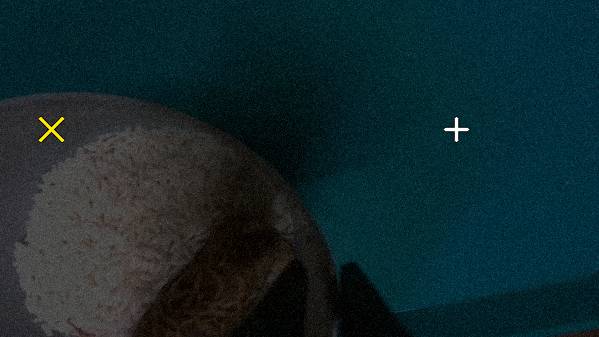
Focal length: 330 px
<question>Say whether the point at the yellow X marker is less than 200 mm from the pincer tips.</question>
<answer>yep</answer>
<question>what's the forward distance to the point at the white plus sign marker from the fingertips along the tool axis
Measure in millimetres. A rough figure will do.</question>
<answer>54</answer>
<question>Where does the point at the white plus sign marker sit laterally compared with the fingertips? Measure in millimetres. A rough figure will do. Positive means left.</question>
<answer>-54</answer>
